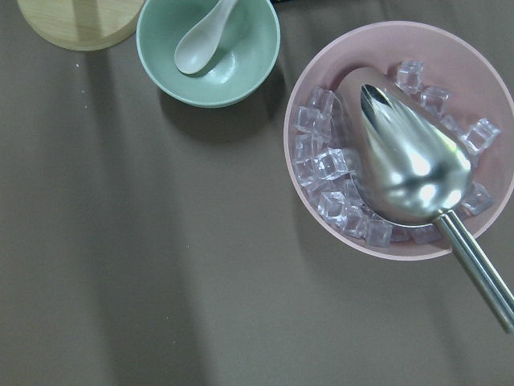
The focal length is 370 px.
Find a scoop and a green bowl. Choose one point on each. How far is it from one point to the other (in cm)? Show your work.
Scoop: at (413, 176), depth ≈ 30.1 cm
Green bowl: at (243, 60), depth ≈ 39.9 cm
Gap across the image ≈ 19.1 cm
Depth gap = 39.9 - 30.1 = 9.8 cm
Total distance = sqrt(gap across the image^2 + depth gap^2) = sqrt(19.1^2 + 9.8^2) = 21.5 cm
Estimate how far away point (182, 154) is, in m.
0.396
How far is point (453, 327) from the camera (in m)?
0.388
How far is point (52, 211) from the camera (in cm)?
38.6
